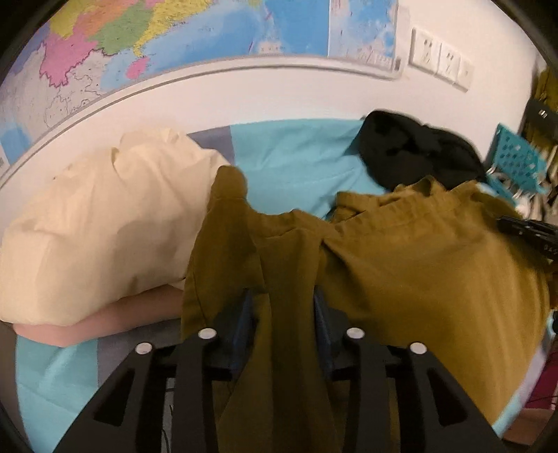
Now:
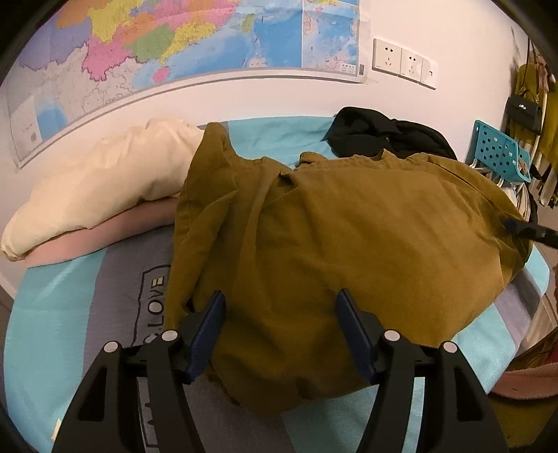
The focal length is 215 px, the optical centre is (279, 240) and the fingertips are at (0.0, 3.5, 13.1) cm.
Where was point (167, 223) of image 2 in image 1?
[170, 317]
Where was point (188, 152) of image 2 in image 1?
[179, 207]
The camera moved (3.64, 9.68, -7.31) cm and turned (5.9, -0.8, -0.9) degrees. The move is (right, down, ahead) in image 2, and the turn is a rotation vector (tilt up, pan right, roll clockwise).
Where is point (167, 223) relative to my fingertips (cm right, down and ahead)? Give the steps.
Match in image 1: (170, 317)
Lens distortion: too large to triangulate
Estimated depth ≈ 21.8 cm
Right of the camera ≈ -12.7 cm
Down from the camera ≈ -1.9 cm
From the fingertips = (right, down, depth) - fingertips = (-12.7, -1.9, 21.8) - (0.0, 3.5, 13.1) = (-12.7, -5.4, 8.7) cm
Between the fingers? no
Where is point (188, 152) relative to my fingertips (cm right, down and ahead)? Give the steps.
Match in image 1: (179, 207)
Lens distortion: too large to triangulate
Estimated depth ≈ 22.6 cm
Right of the camera ≈ -10.9 cm
Down from the camera ≈ -10.6 cm
From the fingertips = (right, down, depth) - fingertips = (-10.9, -10.6, 22.6) - (0.0, 3.5, 13.1) = (-10.9, -14.1, 9.5) cm
Between the fingers? no
